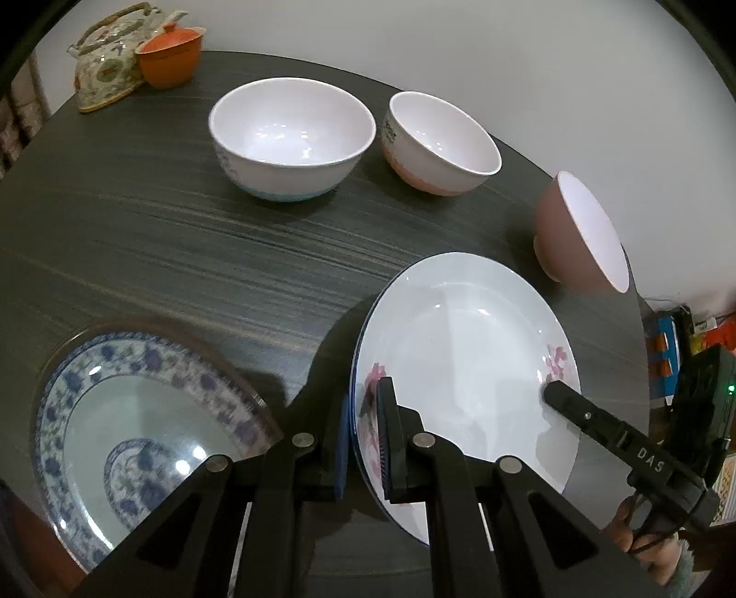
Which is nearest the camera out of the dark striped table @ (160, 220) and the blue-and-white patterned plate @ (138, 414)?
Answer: The blue-and-white patterned plate.
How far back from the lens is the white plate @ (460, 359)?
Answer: 174 mm.
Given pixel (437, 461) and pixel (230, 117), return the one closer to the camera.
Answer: Pixel (437, 461).
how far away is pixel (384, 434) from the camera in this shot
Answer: 90 mm.
